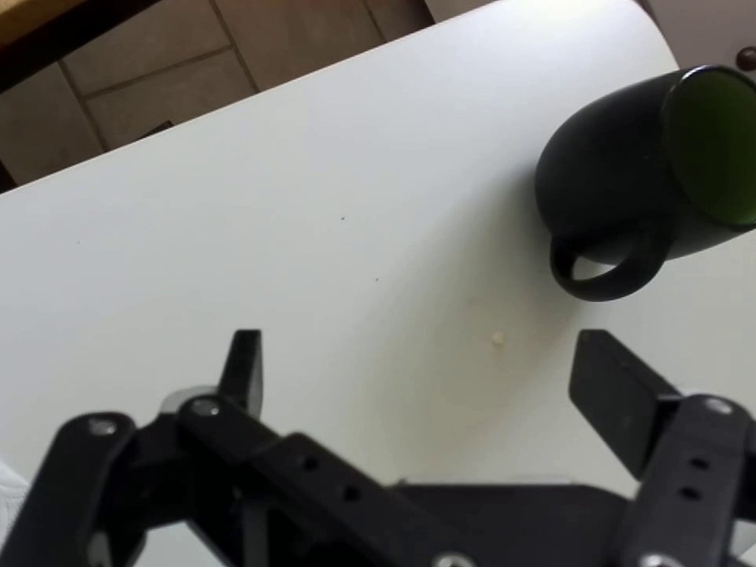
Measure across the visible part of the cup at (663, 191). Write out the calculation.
Actual span ≈ 9.7 cm
Edges: (612, 93), (695, 251)
Span in the image = √((695 - 612)² + (251 - 93)²) = 178 px
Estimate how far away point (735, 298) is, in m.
0.436
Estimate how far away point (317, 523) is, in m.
0.080
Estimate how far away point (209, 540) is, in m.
0.111
